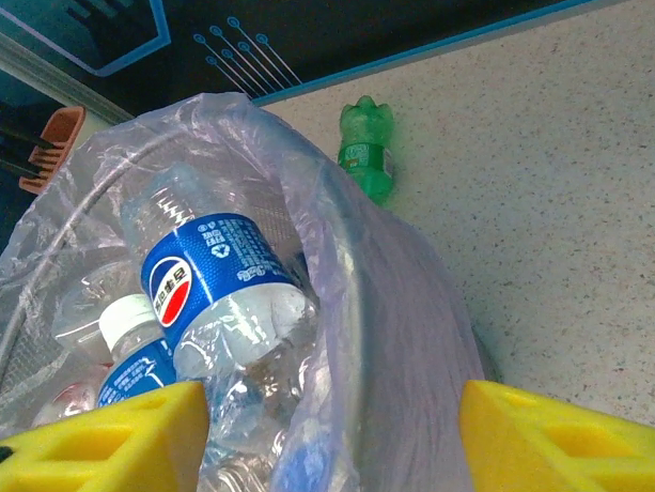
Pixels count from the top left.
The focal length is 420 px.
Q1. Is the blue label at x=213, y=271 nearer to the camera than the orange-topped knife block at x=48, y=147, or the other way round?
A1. blue label

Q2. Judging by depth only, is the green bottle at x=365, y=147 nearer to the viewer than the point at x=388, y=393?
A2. no

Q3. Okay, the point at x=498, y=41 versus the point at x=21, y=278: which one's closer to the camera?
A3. point at x=21, y=278

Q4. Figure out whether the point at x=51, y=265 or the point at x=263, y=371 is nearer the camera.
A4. point at x=263, y=371

